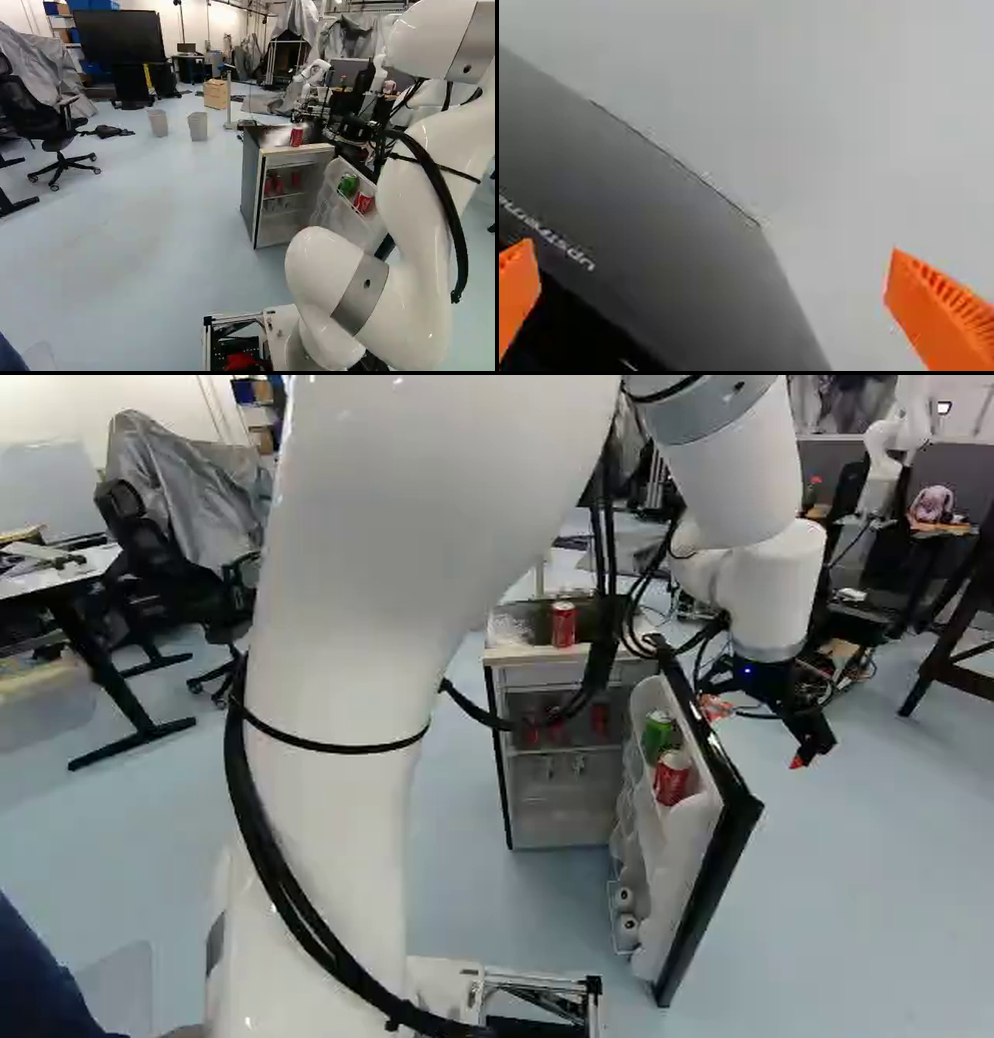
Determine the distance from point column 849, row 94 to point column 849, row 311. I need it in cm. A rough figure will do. Approximately 47 cm.
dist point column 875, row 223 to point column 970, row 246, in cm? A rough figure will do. 21 cm or so.
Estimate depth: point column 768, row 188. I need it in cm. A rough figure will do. I'd say 96 cm.
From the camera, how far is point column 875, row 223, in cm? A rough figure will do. The camera is 98 cm from point column 875, row 223.
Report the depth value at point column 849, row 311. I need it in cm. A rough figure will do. Roughly 98 cm.
